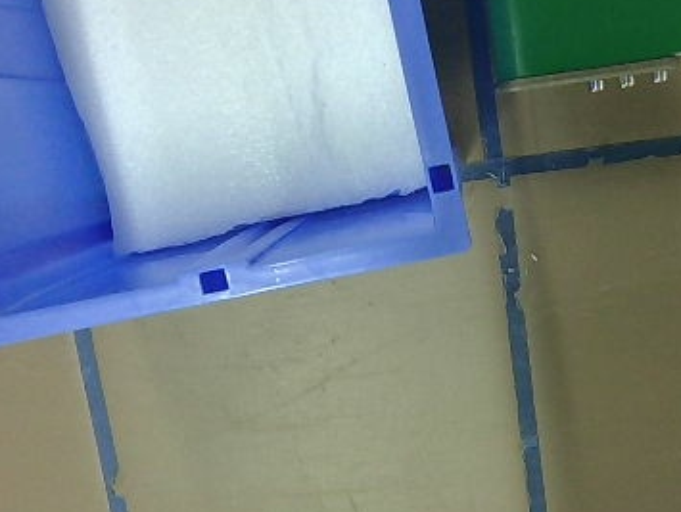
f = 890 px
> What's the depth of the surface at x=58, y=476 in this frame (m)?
0.535 meters
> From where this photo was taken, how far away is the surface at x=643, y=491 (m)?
0.489 meters
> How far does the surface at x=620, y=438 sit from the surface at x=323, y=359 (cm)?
17.4 centimeters
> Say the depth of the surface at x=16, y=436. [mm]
534 millimeters
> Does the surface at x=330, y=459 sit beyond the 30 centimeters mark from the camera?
Yep
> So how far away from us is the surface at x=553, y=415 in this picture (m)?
0.489 meters
